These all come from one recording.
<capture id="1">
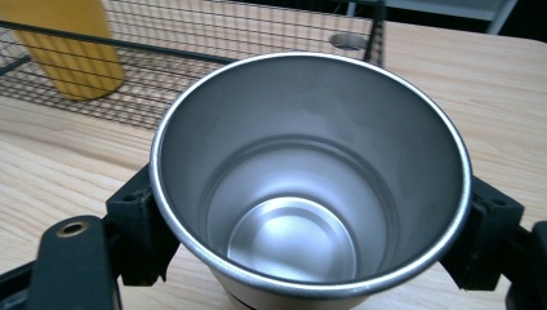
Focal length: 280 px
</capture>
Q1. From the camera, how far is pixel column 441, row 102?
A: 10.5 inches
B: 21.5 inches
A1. A

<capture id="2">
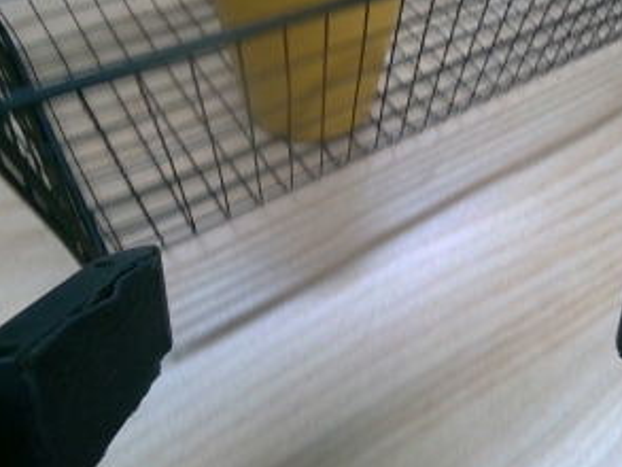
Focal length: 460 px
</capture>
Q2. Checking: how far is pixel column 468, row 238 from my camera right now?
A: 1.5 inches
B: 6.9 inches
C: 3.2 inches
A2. B

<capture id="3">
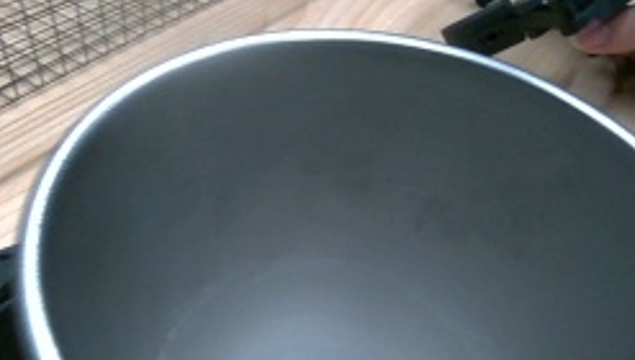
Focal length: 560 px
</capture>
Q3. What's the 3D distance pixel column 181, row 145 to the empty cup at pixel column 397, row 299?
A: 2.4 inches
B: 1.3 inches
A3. A

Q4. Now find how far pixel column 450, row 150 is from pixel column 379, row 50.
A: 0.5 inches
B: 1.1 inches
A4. B

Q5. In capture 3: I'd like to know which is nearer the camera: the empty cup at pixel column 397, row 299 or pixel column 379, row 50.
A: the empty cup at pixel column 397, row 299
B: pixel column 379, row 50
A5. B

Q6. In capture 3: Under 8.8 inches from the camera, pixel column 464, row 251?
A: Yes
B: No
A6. A

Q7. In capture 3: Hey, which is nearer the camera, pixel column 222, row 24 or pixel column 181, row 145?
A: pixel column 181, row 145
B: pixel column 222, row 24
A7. A

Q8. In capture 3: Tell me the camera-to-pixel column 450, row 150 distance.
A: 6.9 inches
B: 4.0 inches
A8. B

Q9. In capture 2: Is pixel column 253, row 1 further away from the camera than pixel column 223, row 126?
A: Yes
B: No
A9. B

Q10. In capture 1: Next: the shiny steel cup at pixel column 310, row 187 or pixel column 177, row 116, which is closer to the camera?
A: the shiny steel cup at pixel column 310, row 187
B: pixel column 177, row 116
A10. B

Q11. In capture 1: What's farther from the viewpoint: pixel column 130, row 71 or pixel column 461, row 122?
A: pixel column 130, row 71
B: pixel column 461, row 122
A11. A

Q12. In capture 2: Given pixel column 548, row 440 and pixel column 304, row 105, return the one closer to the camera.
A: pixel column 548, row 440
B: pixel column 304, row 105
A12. A

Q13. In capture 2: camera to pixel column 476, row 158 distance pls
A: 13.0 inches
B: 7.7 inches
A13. B

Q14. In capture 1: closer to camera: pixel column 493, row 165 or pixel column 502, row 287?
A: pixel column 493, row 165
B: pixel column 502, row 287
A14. B

